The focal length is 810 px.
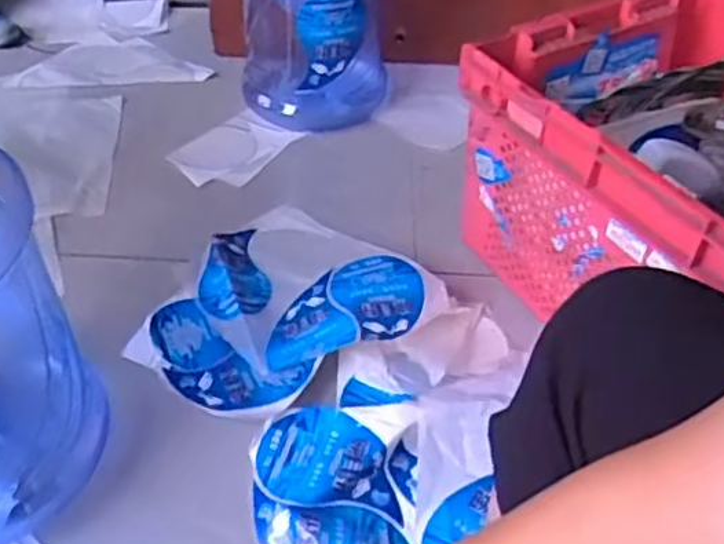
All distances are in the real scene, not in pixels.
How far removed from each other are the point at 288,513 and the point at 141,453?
19.7 cm

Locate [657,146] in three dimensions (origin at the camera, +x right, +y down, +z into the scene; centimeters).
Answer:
(37.3, -16.4, 107.5)

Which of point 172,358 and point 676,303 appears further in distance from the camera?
point 172,358

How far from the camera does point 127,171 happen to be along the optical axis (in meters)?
1.268

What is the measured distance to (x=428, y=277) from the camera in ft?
3.589

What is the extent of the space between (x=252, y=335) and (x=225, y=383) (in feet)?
0.268

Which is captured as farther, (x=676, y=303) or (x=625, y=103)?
(x=625, y=103)

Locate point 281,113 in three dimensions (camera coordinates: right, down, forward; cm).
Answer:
(-14.3, -27.8, 138.3)

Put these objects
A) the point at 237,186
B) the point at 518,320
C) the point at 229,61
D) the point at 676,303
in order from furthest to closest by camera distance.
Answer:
the point at 229,61 > the point at 237,186 > the point at 518,320 > the point at 676,303

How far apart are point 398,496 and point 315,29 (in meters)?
0.722

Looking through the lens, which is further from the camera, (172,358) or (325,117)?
(325,117)

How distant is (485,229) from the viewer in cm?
114.1

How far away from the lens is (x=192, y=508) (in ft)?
2.894

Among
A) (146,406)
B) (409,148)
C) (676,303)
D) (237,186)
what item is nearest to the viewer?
(676,303)

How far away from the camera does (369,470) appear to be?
0.902 m

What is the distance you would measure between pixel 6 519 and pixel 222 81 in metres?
0.929

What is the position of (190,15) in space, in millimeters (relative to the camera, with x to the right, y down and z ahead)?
(-375, -560, 1684)

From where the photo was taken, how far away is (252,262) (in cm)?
116.2

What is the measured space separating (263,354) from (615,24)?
2.115 ft

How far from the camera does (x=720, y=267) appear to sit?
79.5cm

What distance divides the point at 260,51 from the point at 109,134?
317mm

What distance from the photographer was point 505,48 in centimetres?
104.4

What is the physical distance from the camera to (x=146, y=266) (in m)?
1.136
